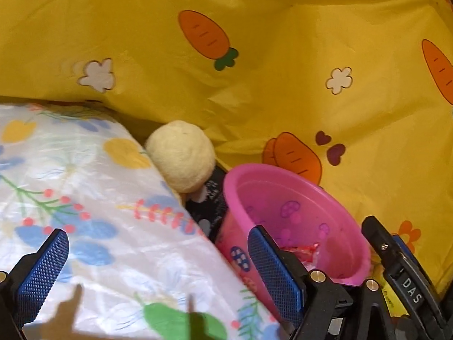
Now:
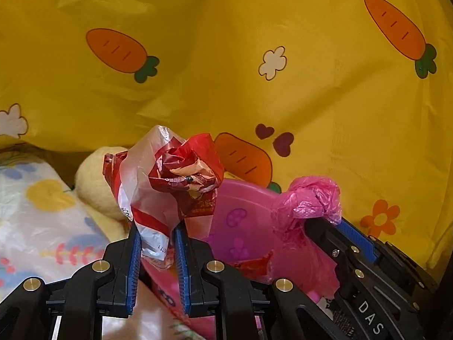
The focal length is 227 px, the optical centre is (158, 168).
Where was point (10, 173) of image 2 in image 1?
[85, 125]
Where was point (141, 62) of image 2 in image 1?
[223, 52]
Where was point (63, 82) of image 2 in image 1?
[151, 51]
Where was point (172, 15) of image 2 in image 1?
[257, 16]
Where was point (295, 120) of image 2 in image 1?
[350, 134]
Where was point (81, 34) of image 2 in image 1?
[174, 11]
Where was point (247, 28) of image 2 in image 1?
[320, 44]
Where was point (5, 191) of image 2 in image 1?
[80, 139]
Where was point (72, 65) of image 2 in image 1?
[162, 38]
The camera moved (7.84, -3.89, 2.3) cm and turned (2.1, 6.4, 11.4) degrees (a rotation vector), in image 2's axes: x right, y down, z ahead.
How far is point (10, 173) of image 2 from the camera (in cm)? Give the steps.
In image 1: (85, 125)
Lens distortion: too large to triangulate
Depth by eye ≈ 33.1 cm
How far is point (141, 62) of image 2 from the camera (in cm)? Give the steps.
In image 1: (223, 52)
Lens distortion: too large to triangulate
Depth by eye ≈ 45.0 cm
